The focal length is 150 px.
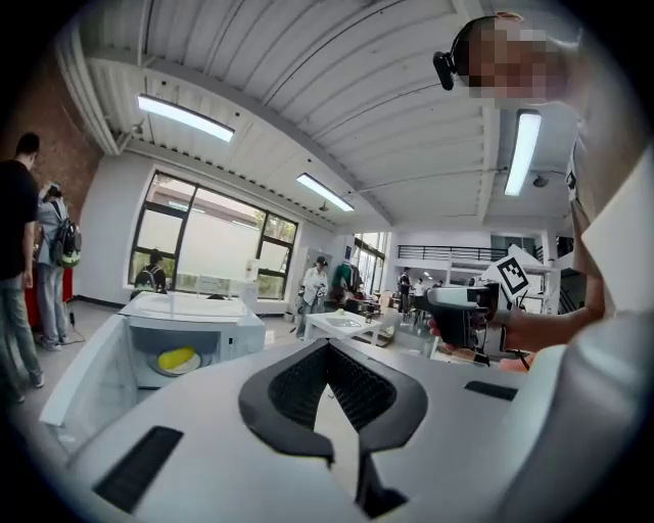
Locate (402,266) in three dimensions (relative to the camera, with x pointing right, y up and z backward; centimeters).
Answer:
(327.7, -9.6, -631.5)

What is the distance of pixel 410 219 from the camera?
11.015 feet

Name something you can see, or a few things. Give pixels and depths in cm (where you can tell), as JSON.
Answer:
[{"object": "corn", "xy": [176, 359]}, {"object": "microwave", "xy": [195, 318], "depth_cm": 37.6}]

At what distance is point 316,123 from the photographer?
141.8 centimetres

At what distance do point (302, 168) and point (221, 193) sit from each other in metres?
2.03

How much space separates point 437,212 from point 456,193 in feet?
2.61

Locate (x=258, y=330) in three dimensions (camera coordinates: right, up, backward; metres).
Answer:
(-0.230, -0.224, -0.472)

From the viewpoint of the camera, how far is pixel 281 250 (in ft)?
13.46

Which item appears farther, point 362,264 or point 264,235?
point 362,264

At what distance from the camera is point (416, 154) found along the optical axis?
1.58 m

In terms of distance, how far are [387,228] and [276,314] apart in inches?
141.88

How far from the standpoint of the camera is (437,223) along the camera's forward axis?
9.680 feet

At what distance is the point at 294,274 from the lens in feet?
12.96

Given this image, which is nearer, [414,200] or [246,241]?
[414,200]

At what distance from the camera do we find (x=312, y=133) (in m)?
1.58

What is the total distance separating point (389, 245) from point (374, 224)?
2.59 metres

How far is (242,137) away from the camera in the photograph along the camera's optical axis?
65.99 inches

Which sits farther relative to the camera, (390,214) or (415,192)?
(390,214)
